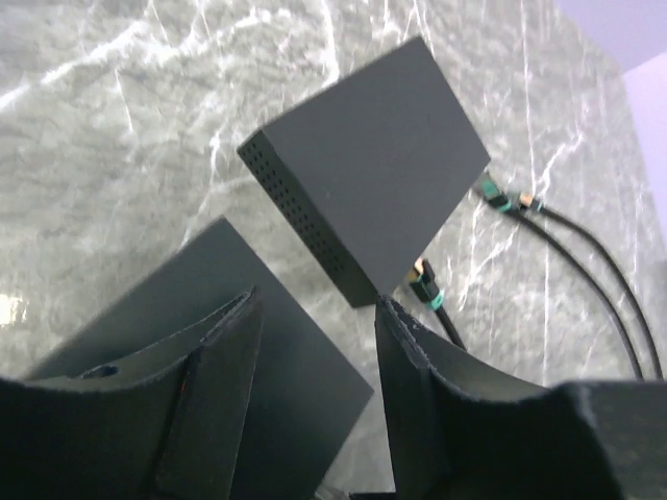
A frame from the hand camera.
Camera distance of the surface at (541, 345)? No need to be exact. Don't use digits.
Thirty-two centimetres
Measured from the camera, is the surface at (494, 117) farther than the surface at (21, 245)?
Yes
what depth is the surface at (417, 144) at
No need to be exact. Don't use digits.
Twenty-four centimetres
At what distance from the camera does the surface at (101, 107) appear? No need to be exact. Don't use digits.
Sixteen centimetres
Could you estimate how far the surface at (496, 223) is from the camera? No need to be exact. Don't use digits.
Thirty-two centimetres
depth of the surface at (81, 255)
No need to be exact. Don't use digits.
Fourteen centimetres
